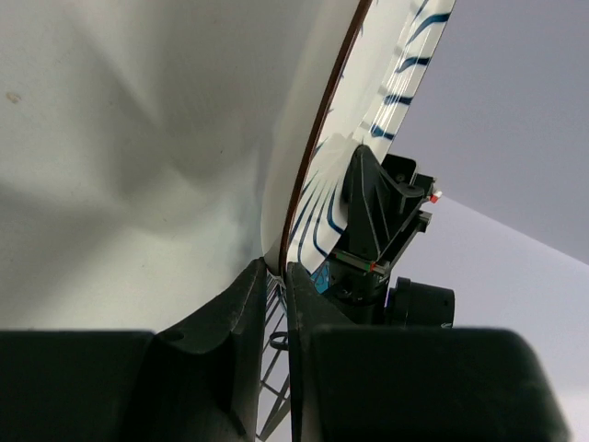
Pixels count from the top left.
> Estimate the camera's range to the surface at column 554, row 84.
I'd say 21.0in.
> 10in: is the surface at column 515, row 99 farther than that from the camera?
Yes
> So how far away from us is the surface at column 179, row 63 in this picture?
It's roughly 5.3in from the lens.
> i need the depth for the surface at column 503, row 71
I'd say 21.8in.
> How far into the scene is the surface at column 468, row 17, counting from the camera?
I'd say 19.9in.
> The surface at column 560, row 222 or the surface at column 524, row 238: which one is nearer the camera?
the surface at column 560, row 222
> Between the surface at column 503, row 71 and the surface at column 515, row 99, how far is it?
Roughly 2.4in.
